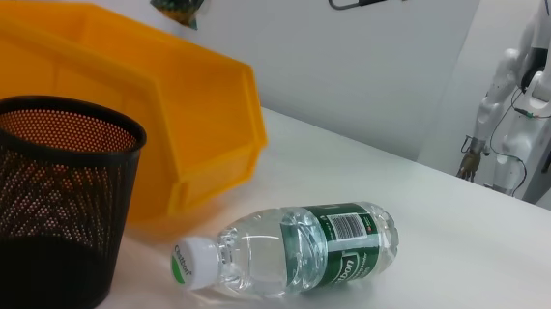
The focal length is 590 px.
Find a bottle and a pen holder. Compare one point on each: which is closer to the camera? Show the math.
Bottle: pixel (277, 252), depth ~ 38.5 cm
Pen holder: pixel (70, 152), depth ~ 28.9 cm
Compare the depths: 28.9 < 38.5
Closer to the camera: pen holder
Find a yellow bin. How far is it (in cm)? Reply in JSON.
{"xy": [191, 96], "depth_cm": 53.0}
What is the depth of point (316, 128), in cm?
82.5
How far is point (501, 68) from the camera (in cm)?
223.0
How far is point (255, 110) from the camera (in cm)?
51.6
